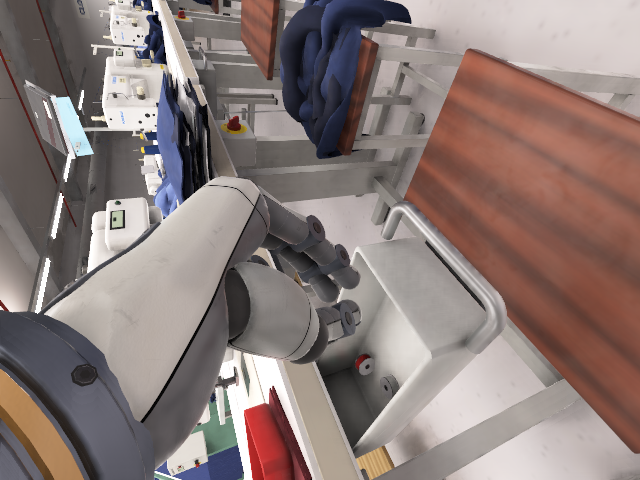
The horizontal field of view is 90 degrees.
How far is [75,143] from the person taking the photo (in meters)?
1.280

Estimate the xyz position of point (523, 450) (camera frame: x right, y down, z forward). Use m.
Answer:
(0.603, 0.624, 0.958)

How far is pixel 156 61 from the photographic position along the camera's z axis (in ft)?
4.934

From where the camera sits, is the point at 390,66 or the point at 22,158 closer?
the point at 390,66

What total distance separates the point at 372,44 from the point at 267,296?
2.271ft

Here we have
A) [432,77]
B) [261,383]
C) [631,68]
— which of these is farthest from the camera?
[432,77]

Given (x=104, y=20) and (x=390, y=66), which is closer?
(x=390, y=66)

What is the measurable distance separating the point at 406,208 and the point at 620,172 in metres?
0.230

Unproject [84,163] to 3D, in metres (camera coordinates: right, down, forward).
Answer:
(-7.327, -2.380, 10.064)

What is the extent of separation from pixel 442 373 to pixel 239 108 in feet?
12.649

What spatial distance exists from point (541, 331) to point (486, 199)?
0.173 m

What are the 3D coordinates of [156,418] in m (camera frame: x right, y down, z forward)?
(-0.034, 0.037, 0.066)

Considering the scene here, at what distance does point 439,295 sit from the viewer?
0.716 feet

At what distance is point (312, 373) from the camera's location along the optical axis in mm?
338

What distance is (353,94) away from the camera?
0.726 metres

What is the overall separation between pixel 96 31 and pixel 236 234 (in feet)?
44.815

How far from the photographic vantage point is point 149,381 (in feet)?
0.217

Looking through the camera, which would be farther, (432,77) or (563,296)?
(432,77)

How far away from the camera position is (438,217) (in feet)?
1.663

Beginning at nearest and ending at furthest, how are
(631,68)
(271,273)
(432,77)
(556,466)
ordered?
1. (271,273)
2. (631,68)
3. (556,466)
4. (432,77)

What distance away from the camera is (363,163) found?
118.2 cm

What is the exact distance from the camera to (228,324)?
0.091 m

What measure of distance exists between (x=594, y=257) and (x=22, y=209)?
25.937 feet
